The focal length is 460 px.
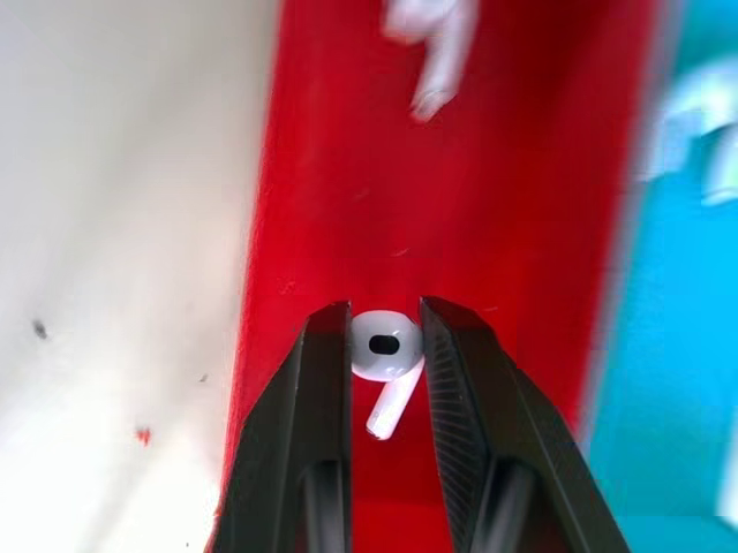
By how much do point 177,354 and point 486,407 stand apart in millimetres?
95

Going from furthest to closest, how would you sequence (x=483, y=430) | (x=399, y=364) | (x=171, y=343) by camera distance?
(x=171, y=343)
(x=399, y=364)
(x=483, y=430)

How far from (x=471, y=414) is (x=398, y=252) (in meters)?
0.066

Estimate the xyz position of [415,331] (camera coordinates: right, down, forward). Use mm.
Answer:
(12, 12, 98)

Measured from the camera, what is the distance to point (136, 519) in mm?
132

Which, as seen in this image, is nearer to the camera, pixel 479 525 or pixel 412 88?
pixel 479 525

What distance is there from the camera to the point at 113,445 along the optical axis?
130mm

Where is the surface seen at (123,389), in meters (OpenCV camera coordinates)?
(-0.068, 0.033, 0.128)

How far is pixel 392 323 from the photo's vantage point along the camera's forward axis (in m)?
0.098

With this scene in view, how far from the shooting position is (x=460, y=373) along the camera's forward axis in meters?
0.069

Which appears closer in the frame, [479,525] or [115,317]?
[479,525]

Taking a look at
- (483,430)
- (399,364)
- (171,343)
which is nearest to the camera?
(483,430)

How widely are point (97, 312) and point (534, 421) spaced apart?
0.381 feet

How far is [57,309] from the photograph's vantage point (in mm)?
124

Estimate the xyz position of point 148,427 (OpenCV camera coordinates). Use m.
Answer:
(-0.062, 0.044, 0.130)

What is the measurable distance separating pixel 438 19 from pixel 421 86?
1.8 cm

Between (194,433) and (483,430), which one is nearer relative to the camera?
(483,430)

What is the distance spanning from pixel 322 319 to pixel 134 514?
0.329 ft

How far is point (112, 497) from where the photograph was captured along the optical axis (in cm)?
13.1

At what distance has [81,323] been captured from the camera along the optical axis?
0.125m

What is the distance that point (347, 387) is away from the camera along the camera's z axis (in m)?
0.066

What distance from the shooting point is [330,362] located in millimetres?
70

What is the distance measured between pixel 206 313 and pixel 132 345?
0.076 feet
